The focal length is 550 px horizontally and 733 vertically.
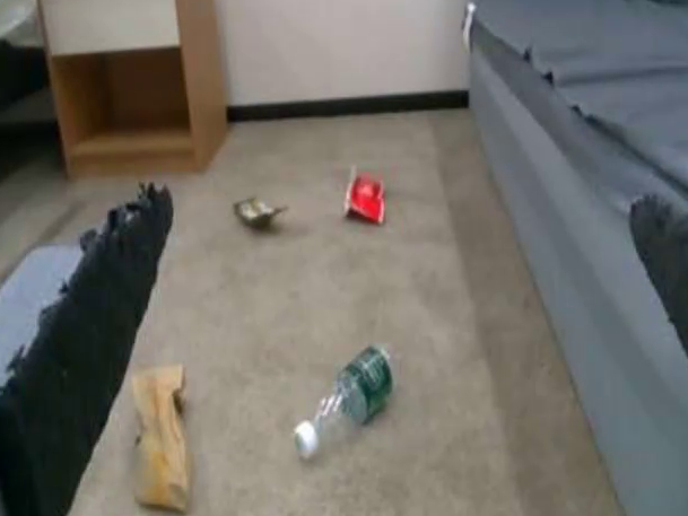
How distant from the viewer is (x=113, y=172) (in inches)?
63.40

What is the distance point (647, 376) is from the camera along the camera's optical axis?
53.8cm

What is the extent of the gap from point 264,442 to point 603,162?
1.708ft

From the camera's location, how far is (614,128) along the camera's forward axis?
0.625m

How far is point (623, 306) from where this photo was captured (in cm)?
55.0

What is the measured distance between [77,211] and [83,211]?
1.6 cm

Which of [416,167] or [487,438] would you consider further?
[416,167]

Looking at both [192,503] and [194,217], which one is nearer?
[192,503]

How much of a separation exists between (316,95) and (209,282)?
912 mm

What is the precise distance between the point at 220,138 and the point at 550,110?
1.208 m

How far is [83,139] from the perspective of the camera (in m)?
1.642

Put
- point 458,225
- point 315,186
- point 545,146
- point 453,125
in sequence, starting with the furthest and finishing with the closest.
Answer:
point 453,125 → point 315,186 → point 458,225 → point 545,146

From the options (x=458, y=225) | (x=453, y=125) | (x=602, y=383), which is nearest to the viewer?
(x=602, y=383)

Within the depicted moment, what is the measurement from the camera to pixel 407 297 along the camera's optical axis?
1036 millimetres

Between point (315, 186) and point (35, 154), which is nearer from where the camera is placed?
point (315, 186)

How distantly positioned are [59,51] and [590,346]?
1.443 metres

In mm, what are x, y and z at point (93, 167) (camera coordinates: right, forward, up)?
(-738, 1612, 202)

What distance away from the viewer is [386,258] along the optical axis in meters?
1.155

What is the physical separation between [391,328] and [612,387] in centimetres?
40.0

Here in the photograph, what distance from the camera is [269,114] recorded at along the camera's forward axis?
1921 mm

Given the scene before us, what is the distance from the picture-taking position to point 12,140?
1.945 meters

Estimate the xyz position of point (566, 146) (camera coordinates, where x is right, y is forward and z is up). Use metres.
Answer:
(0.298, 0.722, 0.113)

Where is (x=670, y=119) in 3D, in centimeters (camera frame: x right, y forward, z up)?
(38.5, 63.0, 12.3)
